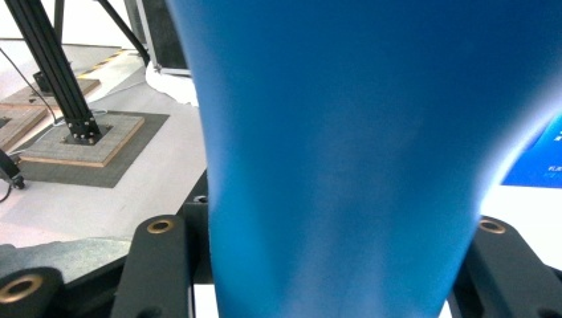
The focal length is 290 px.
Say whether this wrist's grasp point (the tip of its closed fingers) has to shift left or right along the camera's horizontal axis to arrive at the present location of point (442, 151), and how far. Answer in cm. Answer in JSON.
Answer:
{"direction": "right", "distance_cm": 1.6}

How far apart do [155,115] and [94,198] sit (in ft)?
2.29

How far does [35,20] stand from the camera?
1181mm

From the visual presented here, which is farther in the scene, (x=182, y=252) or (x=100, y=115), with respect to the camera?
(x=100, y=115)

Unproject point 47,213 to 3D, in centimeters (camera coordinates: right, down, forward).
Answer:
(-95.2, 22.7, 116.5)

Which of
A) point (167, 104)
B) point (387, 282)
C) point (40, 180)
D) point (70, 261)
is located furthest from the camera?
point (167, 104)

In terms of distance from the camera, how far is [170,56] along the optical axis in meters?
2.24

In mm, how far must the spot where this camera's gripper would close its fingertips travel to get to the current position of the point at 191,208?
45

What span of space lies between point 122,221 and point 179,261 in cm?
124.3

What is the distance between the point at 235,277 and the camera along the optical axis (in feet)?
0.22

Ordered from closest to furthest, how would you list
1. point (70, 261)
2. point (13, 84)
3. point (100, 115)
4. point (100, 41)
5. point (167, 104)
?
point (70, 261) < point (100, 115) < point (167, 104) < point (13, 84) < point (100, 41)

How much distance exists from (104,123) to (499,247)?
1.94m

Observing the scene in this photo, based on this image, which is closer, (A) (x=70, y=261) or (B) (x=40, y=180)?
(A) (x=70, y=261)

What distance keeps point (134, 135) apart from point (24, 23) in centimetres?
64.8

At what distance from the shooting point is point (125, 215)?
1158mm

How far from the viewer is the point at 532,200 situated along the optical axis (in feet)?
0.94

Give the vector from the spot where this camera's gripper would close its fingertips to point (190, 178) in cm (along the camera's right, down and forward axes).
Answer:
(-42.8, 8.5, 122.4)

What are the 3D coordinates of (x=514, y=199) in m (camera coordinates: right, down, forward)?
(0.235, 0.041, 0.286)

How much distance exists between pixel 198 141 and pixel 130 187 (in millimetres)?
426

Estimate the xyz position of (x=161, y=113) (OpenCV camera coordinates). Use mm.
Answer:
(-746, -282, 1796)

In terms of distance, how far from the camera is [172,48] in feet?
7.24

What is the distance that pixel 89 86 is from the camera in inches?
83.22

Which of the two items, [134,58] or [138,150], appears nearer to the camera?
[138,150]

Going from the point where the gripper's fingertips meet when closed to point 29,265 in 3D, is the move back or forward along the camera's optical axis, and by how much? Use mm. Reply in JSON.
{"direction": "forward", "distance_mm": 213}

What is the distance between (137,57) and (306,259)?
2997mm

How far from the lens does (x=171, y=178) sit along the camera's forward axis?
4.378 feet

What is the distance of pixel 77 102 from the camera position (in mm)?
1438
